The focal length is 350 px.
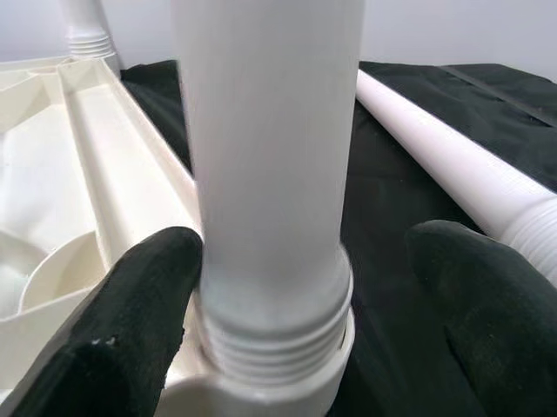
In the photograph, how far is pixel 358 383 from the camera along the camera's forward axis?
0.394 feet

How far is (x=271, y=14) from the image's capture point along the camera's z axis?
5.8cm

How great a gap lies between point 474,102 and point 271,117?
363 mm

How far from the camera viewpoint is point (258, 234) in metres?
0.077

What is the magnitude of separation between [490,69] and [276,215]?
0.507 metres

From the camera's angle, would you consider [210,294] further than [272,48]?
Yes

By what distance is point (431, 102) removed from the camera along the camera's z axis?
357mm

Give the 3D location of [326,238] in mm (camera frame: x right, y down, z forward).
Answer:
(11, 8, 83)

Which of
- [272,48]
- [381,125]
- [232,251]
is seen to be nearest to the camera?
[272,48]

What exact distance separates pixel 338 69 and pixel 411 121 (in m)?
0.189

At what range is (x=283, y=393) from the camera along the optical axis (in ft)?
0.285

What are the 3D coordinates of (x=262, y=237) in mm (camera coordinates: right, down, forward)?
(-4, 7, 78)

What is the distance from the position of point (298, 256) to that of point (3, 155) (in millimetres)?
272

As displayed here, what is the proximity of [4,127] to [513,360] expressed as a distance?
37.5 cm

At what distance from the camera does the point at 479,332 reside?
0.068 metres

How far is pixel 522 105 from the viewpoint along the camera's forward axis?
34.7cm

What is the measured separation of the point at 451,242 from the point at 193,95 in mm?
66

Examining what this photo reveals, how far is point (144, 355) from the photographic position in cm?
6.1

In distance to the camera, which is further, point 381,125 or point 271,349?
point 381,125

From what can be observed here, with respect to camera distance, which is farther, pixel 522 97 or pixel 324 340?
pixel 522 97

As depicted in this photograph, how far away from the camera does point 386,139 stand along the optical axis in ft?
0.937

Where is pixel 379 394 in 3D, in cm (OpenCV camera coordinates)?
(3.4, 6.4, 11.7)

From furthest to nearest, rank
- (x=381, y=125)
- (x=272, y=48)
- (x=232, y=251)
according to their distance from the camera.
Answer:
(x=381, y=125) → (x=232, y=251) → (x=272, y=48)
